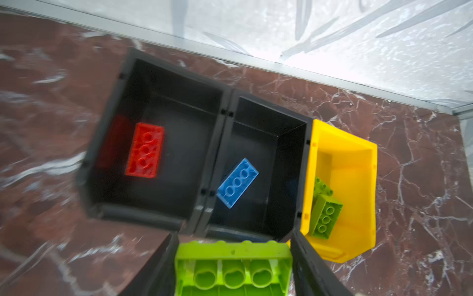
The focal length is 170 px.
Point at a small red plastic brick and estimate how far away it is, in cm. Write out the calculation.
Location: (146, 145)
Endpoints: (131, 148), (160, 154)
Size in pixels = √((160 − 131)² + (154 − 148)²) = 30 px
Real size ≈ 3.7 cm
Distance = focal length × real size ÷ size in pixels = 170 × 3.7 ÷ 30 = 21.0 cm
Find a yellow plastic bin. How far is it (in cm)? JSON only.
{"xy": [342, 155], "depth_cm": 29.7}
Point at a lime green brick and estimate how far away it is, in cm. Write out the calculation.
Location: (247, 268)
Endpoints: (175, 268), (291, 268)
Size in pixels = 291 − 175 = 116 px
Real size ≈ 5.7 cm
Distance = focal length × real size ÷ size in pixels = 170 × 5.7 ÷ 116 = 8.4 cm
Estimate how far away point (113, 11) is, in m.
0.26
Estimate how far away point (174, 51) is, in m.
0.28
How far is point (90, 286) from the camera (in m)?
0.20
